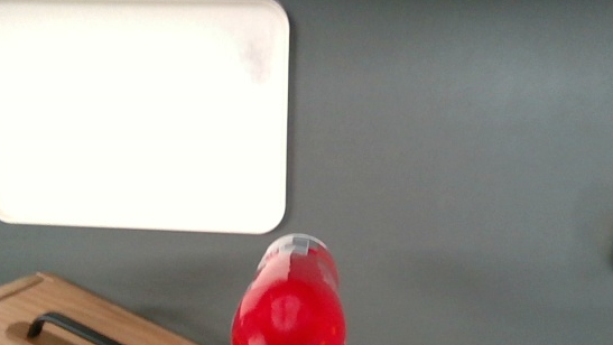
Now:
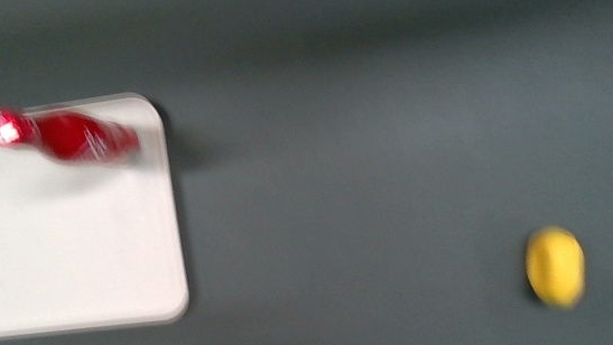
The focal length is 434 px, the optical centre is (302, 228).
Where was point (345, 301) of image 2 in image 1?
[438, 243]
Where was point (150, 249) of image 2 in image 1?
[253, 160]
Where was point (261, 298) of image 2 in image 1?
[356, 227]
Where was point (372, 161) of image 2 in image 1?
[494, 107]
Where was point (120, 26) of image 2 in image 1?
out of view
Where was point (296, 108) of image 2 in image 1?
[430, 38]
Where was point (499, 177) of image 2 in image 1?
out of view
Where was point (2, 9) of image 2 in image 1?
out of view
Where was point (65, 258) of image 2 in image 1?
[162, 156]
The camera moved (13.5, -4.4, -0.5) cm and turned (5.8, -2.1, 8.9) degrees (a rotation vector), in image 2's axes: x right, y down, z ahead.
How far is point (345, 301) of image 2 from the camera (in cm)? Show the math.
Same point in image 1: (438, 243)
Lens distortion: small
Without the rotation = (438, 243) rotated by (-5.8, 2.1, -8.9) degrees = (461, 265)
Parallax in x = 461 - 345 = 116 px
Pixels from centre = 461 - 302 = 159 px
Depth = (focal length · move right - pixels from centre · move ahead) / parallax = (434 · 13.5 - 159 · (-0.5)) / 116 = (5859 - (-79.5)) / 116 = 5938.5 / 116 = 51.2 cm
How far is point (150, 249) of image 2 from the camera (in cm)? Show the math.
Same point in image 1: (253, 160)
Lens distortion: small
Without the rotation = (253, 160) rotated by (-5.8, 2.1, -8.9) degrees = (263, 211)
Parallax in x = 263 - 150 = 113 px
Pixels from centre = 263 - 302 = -39 px
Depth = (focal length · move right - pixels from centre · move ahead) / parallax = (434 · 13.5 - (-39) · (-0.5)) / 113 = (5859 - 19.5) / 113 = 5839.5 / 113 = 51.7 cm
